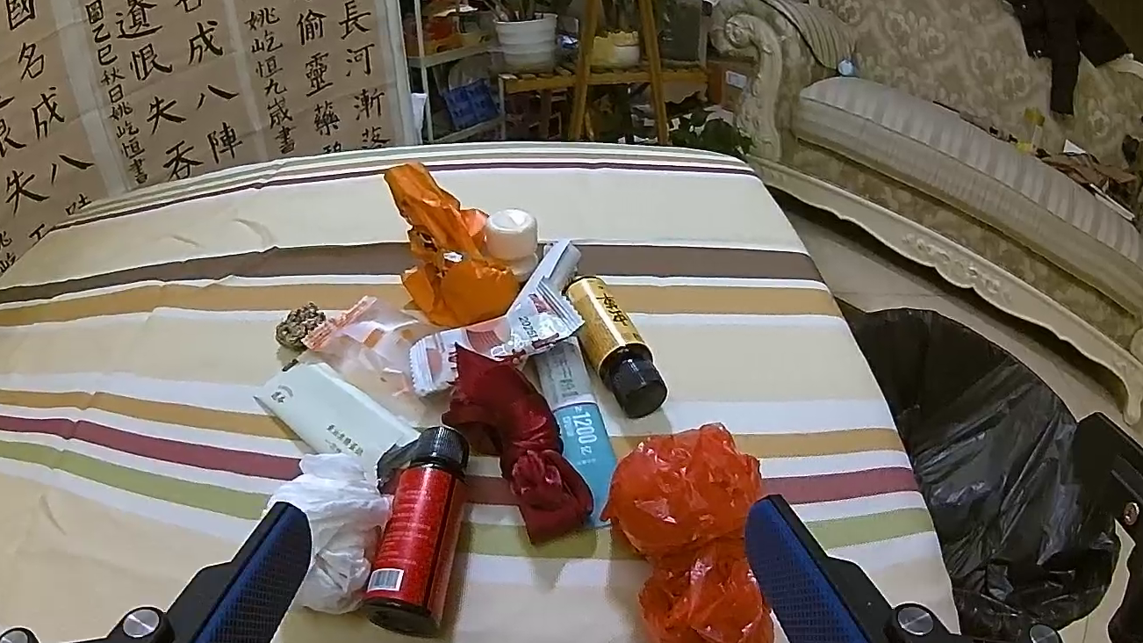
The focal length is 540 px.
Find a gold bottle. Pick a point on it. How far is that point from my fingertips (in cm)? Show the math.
Where the fingertips would meet: at (524, 499), depth ≈ 13.1 cm
Gold bottle: at (612, 344), depth ≈ 21.2 cm
Ahead = object depth - fingertip depth = 21.2 - 13.1 = 8.1 cm
Right of the fingertips ≈ 3.4 cm
Down from the fingertips ≈ -4.0 cm
Total distance = sqrt(ahead^2 + right^2 + down^2) = sqrt(8.1^2 + 3.4^2 + (-4.0)^2) = 9.7 cm
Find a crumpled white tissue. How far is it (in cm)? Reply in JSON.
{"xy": [335, 524], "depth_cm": 14.3}
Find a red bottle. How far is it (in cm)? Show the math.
Pixel: (416, 531)
Opposite edges: (388, 521), (458, 537)
Apparent size = sqrt((458 - 388)^2 + (537 - 521)^2) = 72 px
Real size ≈ 2.2 cm
Depth = focal length * real size / apparent size = 540 * 2.2 / 72 = 16.5 cm
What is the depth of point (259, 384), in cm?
23.4
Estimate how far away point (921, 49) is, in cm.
129.0
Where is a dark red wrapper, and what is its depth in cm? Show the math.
Pixel: (520, 445)
Opposite edges: (455, 359), (581, 527)
Apparent size = sqrt((581 - 455)^2 + (527 - 359)^2) = 210 px
Real size ≈ 7.1 cm
Depth = focal length * real size / apparent size = 540 * 7.1 / 210 = 18.3 cm
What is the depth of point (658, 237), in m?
0.308
